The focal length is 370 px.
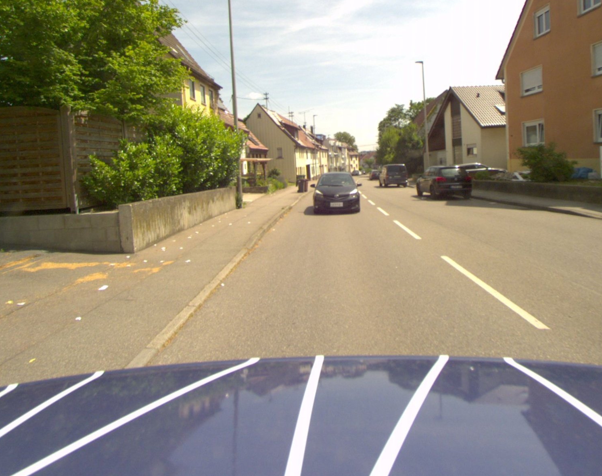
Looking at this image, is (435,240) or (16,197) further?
(435,240)

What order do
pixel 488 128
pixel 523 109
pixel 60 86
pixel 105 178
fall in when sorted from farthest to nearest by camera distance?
pixel 488 128, pixel 523 109, pixel 105 178, pixel 60 86

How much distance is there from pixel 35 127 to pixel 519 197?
16743 millimetres

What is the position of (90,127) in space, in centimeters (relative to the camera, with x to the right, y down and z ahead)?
(-421, -223, 735)

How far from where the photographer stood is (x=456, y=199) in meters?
17.7

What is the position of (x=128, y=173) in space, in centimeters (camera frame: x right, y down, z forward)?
(-349, -135, 761)

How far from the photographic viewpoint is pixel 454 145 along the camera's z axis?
32.1m

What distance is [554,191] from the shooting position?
13275 mm

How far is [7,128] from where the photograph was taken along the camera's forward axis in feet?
22.1

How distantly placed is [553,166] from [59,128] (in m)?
16.6

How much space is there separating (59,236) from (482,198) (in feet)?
52.1

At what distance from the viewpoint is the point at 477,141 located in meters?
27.5

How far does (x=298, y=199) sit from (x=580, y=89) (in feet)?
46.7

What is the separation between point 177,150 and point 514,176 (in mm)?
16480

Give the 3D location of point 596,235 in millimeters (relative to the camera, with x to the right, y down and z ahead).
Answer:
(6714, -56, 8057)

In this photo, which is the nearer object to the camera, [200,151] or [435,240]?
[435,240]

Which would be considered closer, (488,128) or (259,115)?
(488,128)

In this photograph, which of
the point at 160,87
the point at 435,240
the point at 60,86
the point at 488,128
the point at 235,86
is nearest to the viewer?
the point at 60,86

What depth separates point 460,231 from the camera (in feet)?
30.1

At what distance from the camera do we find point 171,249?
7990 millimetres

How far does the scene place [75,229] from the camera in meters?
6.91

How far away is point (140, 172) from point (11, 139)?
220 centimetres

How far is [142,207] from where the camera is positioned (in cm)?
846
